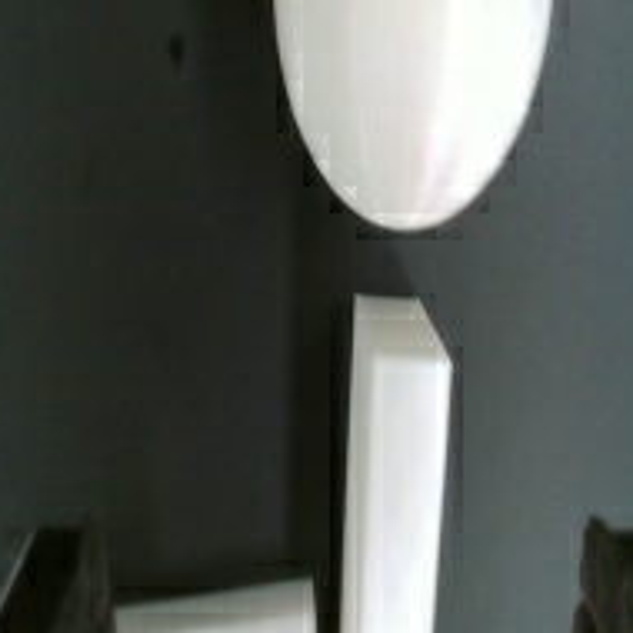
Which one's further back, the point at (394,384) or the point at (631,181)? point at (631,181)
Which of these two is further from the camera: the point at (111,211), the point at (511,454)? point at (511,454)
Are the camera and the point at (458,628) separated by more than 8 centimeters? (yes/no) Yes
